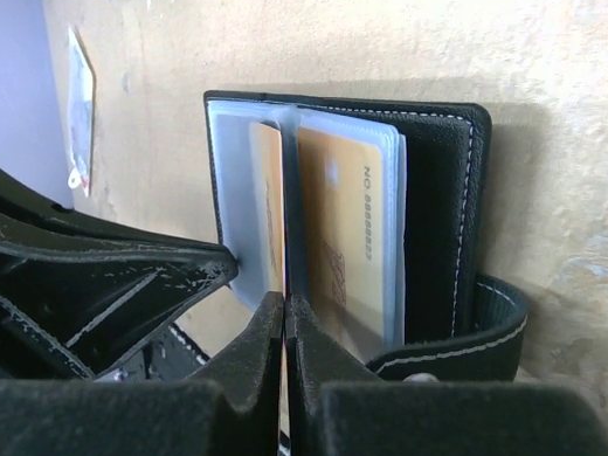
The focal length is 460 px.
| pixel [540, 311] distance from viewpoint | 11.2cm |
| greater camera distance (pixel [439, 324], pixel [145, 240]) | Pixel [145, 240] |
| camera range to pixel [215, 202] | 22.7cm |
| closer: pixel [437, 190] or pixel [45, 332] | Pixel [437, 190] |
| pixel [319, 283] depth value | 16.1cm |
